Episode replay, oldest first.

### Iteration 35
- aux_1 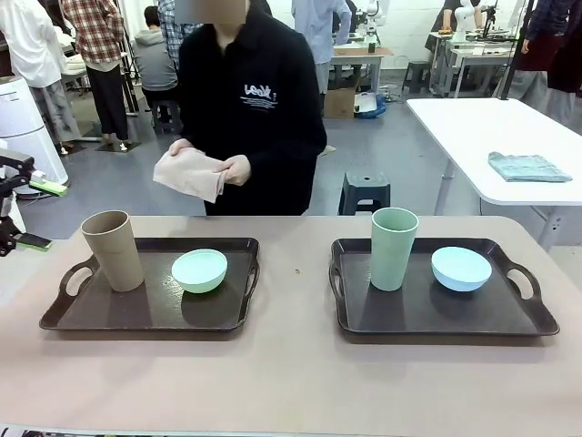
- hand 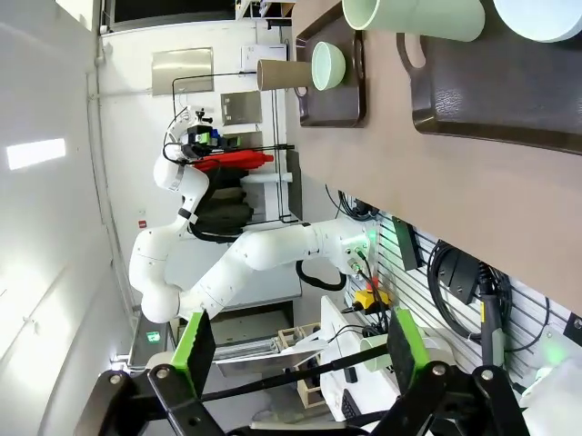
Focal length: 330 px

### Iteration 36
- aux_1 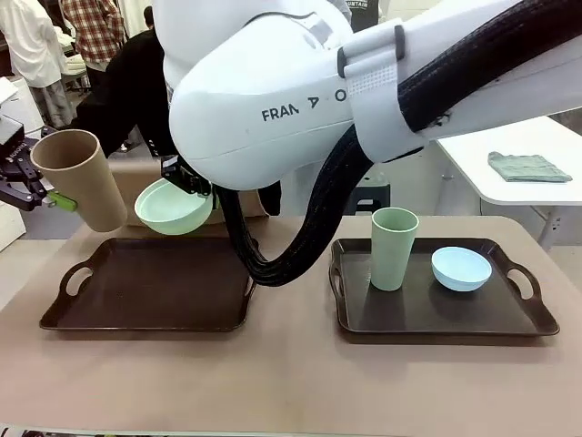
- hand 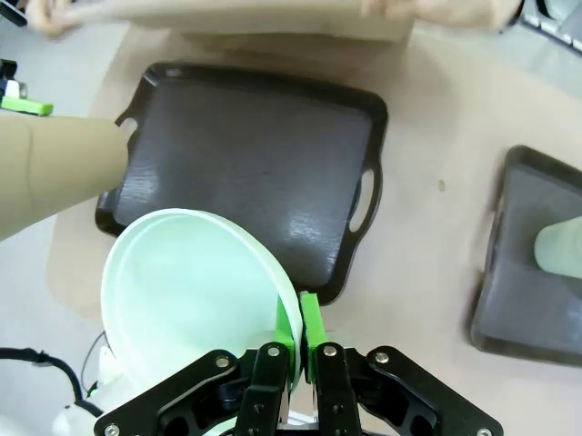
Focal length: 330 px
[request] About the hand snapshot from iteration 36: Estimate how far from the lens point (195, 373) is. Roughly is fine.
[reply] Its depth is about 4 inches.

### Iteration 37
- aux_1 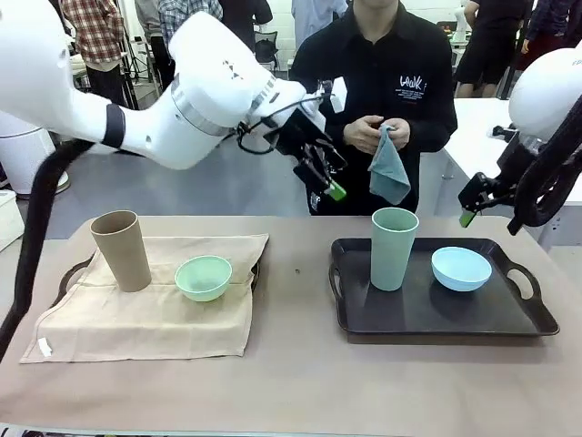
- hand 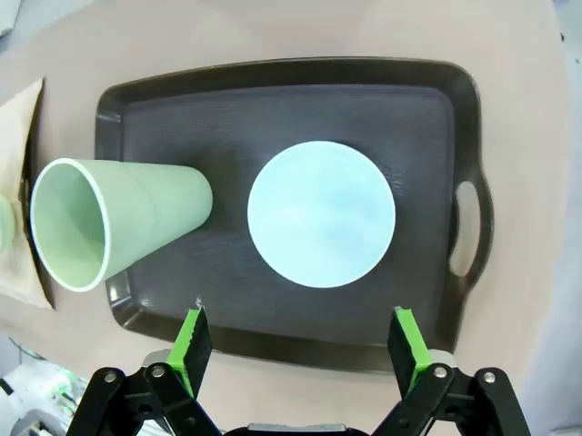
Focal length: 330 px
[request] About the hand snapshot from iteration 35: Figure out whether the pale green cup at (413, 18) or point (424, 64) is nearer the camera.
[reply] The pale green cup at (413, 18) is nearer the lens.
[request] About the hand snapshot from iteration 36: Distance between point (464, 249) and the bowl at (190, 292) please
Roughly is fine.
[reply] The distance is about 14 inches.
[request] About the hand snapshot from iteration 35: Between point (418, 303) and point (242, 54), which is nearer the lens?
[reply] I'd say point (418, 303).
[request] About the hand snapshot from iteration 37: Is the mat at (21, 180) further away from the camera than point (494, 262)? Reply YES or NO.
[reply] YES.
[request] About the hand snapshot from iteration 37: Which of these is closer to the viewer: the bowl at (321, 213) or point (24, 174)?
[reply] That would be the bowl at (321, 213).
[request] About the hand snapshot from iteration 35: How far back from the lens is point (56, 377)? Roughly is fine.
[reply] Approximately 79 inches.
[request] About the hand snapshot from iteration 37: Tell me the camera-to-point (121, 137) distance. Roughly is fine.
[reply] Somewhere near 13 inches.
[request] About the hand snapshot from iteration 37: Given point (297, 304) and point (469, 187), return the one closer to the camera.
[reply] Point (469, 187) sits closer.
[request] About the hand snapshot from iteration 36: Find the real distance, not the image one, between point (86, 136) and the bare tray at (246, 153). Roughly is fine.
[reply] My estimate is 11 inches.
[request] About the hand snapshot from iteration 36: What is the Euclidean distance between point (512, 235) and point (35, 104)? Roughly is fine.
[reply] 21 inches
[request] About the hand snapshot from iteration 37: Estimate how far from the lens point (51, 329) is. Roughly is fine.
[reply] Approximately 17 inches.
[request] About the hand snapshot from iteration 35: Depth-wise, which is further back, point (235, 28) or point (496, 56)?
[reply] Point (235, 28) is further away.
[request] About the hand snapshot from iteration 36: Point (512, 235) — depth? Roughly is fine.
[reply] Point (512, 235) sits about 15 inches away.
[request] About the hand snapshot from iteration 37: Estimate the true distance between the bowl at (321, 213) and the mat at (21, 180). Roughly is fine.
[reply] Roughly 17 inches.
